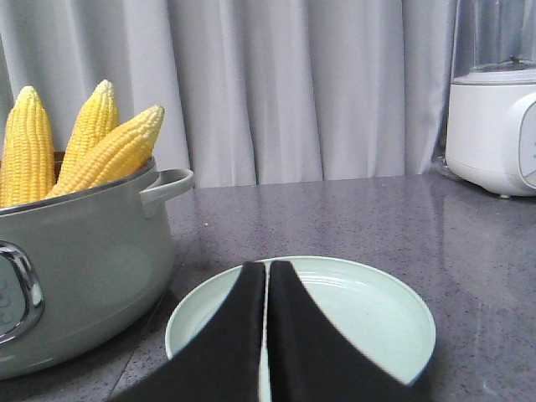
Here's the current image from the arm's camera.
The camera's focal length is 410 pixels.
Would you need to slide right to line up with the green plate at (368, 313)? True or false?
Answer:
true
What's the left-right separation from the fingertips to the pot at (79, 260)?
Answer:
Best guess: 0.132 m left.
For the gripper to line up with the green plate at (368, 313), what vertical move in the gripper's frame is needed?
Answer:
Around 0.148 m down, I think.
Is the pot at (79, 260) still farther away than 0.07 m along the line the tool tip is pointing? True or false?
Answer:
true
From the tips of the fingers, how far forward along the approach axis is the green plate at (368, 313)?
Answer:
That'd be 0.180 m.
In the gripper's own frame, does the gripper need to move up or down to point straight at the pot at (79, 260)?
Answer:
The gripper should go down.
